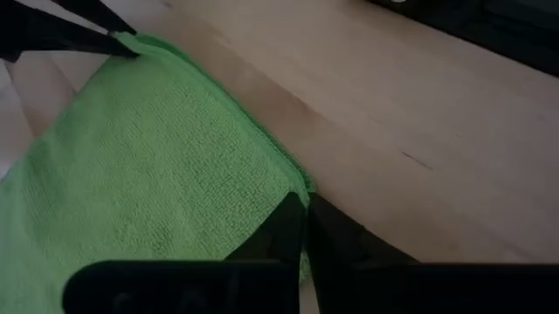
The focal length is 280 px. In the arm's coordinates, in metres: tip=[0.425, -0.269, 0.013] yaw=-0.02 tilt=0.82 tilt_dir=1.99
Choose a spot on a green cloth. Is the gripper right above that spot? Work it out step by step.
Green cloth: pixel (154, 178)
Where the gripper would land: (319, 214)
Error right in the image ≈ -0.099 m
Error up in the image ≈ 0.028 m
Image right, in the arm's axes = (cos(yaw), sin(yaw)) = (cos(-0.02), sin(-0.02)) = (1.000, -0.020)
Image up, in the arm's axes = (-sin(yaw), cos(yaw)) = (0.020, 1.000)
Move = error right · image right + error up · image up = -0.099 · (1.000, -0.020) + 0.028 · (0.020, 1.000) = (-0.098, 0.030) m
Target = tip + move = (0.425, -0.269) + (-0.098, 0.030) = (0.327, -0.239) m
Length of the move = √((-0.098)² + 0.030²) = 0.102 m
Lined up (within 0.02 m)? 0.102 ≥ 0.02, so no
